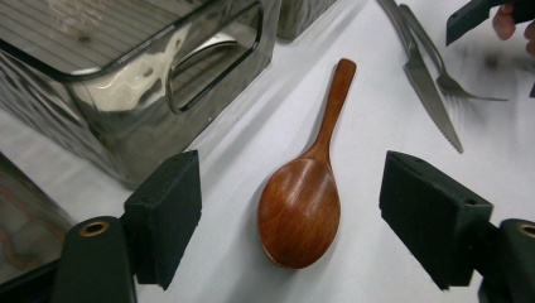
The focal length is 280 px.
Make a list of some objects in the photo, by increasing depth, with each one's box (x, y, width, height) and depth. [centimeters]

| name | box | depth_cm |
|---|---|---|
| clear gray plastic bin | [0, 153, 73, 144] | 9.3 |
| clear gray plastic bin | [0, 0, 280, 188] | 10.0 |
| brown wooden spoon | [257, 59, 99, 210] | 13.8 |
| silver metal fork | [399, 4, 108, 97] | 24.1 |
| silver metal knife | [377, 0, 86, 153] | 24.7 |

